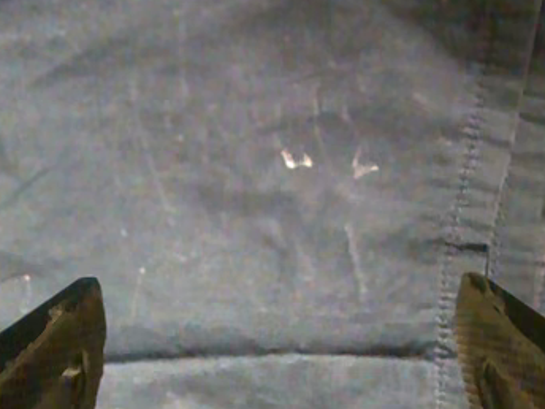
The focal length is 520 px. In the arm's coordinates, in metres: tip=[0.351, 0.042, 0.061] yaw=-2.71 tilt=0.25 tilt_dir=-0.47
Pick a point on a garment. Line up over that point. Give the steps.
Garment: pixel (225, 76)
Where the gripper would land: (311, 184)
Offset right in the image ~ -0.028 m
Offset up in the image ~ 0.035 m
Image right, in the arm's axes = (cos(yaw), sin(yaw)) = (cos(-2.71), sin(-2.71)) = (-0.908, -0.418)
Image up, in the arm's axes = (-sin(yaw), cos(yaw)) = (0.418, -0.908)
Move = offset right * image right + offset up * image up = -0.028 * (-0.908, -0.418) + 0.035 * (0.418, -0.908) = (0.040, -0.020) m
New position = tip + move = (0.351, 0.042) + (0.040, -0.020) = (0.391, 0.022) m
Length of the move = sqrt(0.040**2 + (-0.020)**2) = 0.045 m
Already lined up (within 0.02 m)? 0.045 >= 0.02, so no
